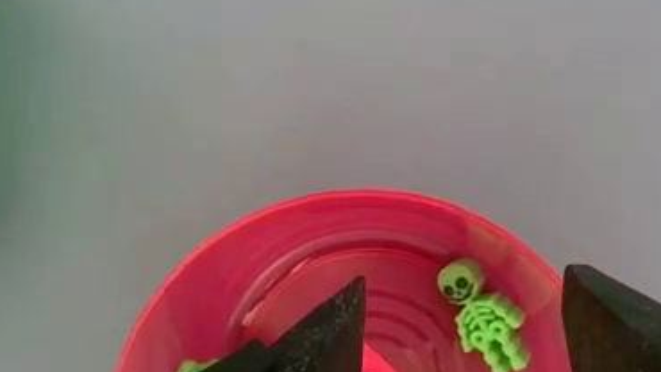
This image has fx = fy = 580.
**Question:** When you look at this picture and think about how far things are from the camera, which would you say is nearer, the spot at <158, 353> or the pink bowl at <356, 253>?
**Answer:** The spot at <158, 353>

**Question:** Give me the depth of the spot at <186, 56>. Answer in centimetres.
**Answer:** 18.0 centimetres

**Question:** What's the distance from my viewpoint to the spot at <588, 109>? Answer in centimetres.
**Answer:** 17.0 centimetres

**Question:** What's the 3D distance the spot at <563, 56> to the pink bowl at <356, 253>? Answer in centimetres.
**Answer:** 8.7 centimetres

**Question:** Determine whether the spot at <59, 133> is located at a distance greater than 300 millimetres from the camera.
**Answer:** No

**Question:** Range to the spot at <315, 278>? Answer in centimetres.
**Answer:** 17.2 centimetres

